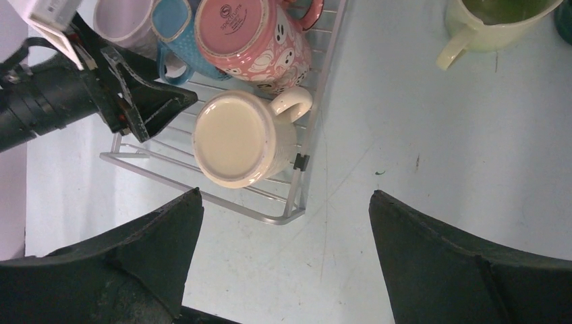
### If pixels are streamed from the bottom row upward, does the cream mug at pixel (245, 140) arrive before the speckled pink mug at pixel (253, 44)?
yes

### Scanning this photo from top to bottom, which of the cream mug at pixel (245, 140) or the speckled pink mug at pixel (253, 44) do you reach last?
the cream mug

